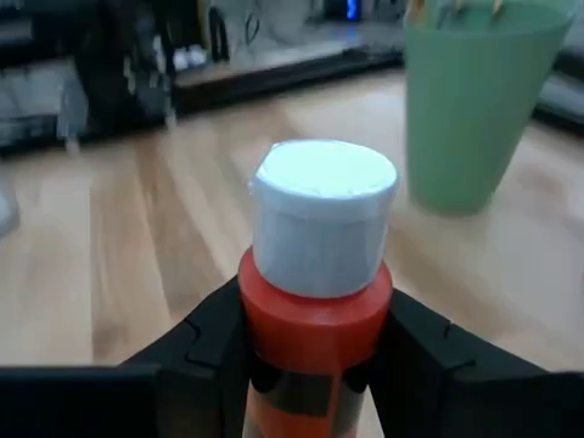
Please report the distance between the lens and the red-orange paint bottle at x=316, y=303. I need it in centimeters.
The red-orange paint bottle at x=316, y=303 sits about 7.7 centimeters away.
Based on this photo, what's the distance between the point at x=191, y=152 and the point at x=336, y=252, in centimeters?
It comes to 34.2 centimeters.
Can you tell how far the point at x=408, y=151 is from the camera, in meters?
Maybe 0.278 meters.
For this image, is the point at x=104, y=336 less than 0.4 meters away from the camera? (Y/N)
Y
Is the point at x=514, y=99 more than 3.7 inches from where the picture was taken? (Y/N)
Y
